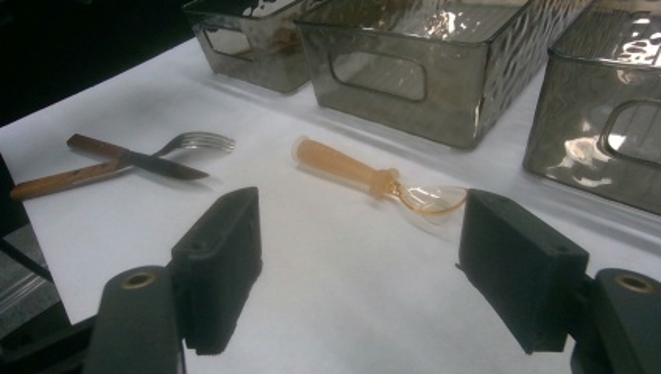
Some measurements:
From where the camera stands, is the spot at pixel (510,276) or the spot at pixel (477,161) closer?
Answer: Closer: the spot at pixel (510,276)
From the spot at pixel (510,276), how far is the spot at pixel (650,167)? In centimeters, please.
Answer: Best guess: 13.8 centimeters.
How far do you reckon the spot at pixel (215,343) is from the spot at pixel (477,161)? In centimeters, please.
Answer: Straight line: 20.4 centimeters.
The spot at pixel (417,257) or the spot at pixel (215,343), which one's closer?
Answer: The closer one is the spot at pixel (215,343).
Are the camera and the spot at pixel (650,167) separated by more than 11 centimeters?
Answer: yes
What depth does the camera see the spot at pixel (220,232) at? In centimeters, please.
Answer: The camera is 7.4 centimeters from the spot at pixel (220,232).
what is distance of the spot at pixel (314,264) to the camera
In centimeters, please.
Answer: Around 19.5 centimeters.
